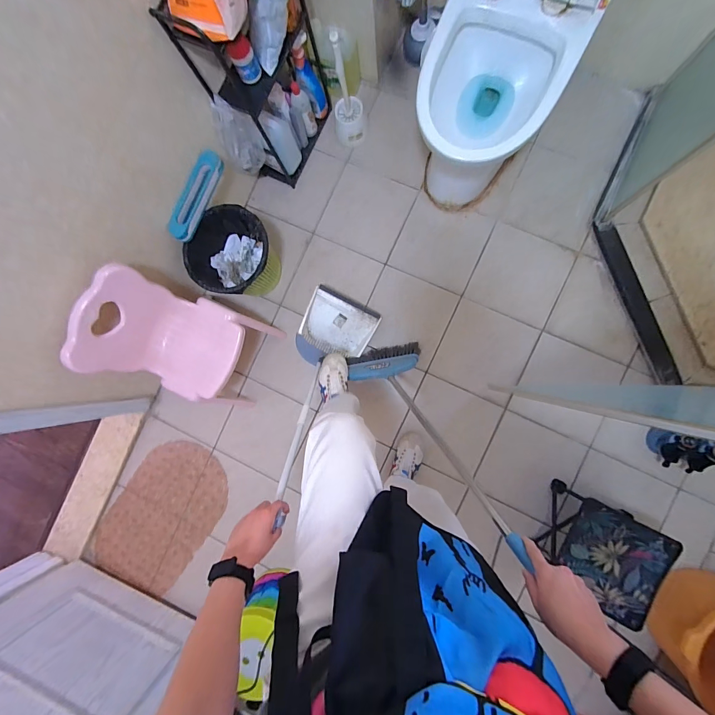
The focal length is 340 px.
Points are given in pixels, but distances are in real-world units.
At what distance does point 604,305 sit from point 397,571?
119.8 cm

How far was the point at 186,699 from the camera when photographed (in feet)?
1.07

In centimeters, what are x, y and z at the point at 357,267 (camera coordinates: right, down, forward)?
(0.1, -34.1, 130.7)

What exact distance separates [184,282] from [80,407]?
50.2 centimetres

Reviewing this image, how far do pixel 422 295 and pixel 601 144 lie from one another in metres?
0.88

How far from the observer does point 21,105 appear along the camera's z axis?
0.61 m

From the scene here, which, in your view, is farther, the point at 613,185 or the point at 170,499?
the point at 170,499

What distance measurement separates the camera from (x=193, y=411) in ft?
4.28

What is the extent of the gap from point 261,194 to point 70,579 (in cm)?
161.4

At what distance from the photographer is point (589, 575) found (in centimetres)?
100.2

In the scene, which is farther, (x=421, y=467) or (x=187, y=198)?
(x=421, y=467)

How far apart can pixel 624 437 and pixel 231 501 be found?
4.659ft

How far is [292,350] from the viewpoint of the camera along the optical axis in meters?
1.33

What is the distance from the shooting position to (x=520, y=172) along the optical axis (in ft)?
4.06

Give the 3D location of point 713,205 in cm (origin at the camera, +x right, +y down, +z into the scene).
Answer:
(119.2, -50.7, 115.1)

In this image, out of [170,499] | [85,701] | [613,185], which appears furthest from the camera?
[170,499]

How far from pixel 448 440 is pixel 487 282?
58.5cm

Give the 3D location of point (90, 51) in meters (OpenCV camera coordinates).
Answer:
(-0.517, -0.592, 0.665)

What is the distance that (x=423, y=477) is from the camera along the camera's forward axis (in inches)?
47.93

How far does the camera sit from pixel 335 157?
131.4cm

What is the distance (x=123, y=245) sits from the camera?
0.94m

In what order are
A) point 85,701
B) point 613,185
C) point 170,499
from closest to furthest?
point 85,701 < point 613,185 < point 170,499

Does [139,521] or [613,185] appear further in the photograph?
[139,521]
